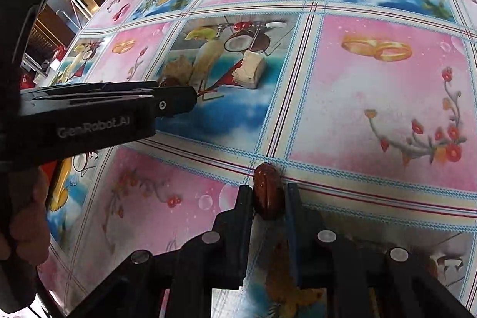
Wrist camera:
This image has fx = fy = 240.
What distance is the red-brown date at 267,195 from the camera at? Answer in centimetres. Roughly is fine. Answer in a sentence.
The camera is separated from the red-brown date at 267,195 by 12 centimeters.
Quick one: is the red-brown date at 267,195 under 3 centimeters wide?
Yes
